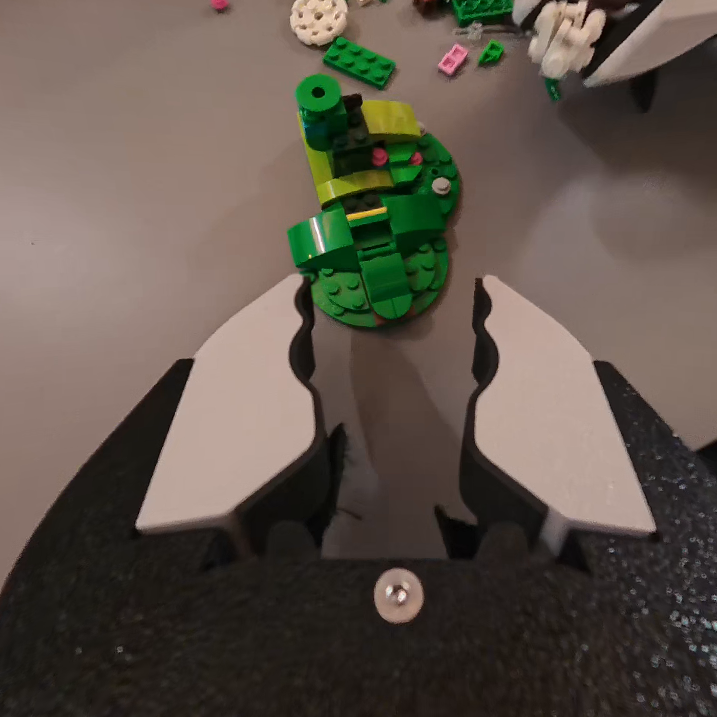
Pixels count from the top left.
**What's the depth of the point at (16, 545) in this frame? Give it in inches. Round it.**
Relative to the camera, the point at (16, 545) sits at a depth of 6 inches.

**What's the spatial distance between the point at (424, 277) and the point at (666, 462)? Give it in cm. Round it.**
The point at (666, 462) lies at a distance from the point at (424, 277) of about 11 centimetres.

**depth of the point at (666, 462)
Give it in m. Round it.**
Relative to the camera, the point at (666, 462) sits at a depth of 0.07 metres.

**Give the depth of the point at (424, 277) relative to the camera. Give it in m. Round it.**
Seen from the camera, the point at (424, 277) lies at a depth of 0.16 metres.

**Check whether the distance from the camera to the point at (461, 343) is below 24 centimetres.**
Yes.

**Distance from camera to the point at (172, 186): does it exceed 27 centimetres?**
No.

